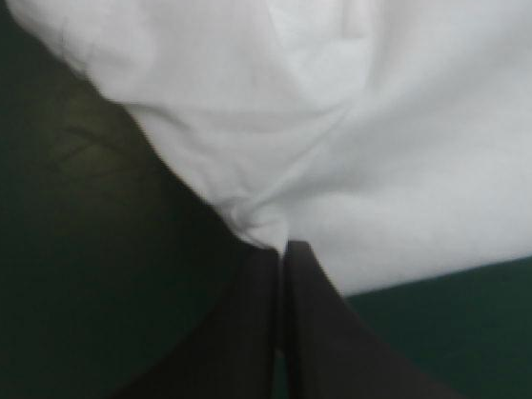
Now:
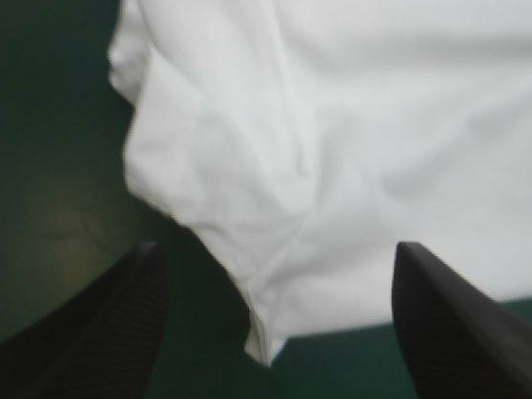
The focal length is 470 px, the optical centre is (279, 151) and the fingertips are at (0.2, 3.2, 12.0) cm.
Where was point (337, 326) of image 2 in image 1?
[400, 275]
